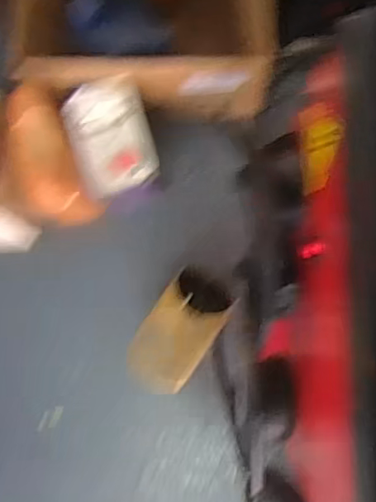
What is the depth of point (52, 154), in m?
0.897
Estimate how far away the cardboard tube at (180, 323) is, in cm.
92.5
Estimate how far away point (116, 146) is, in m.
0.909
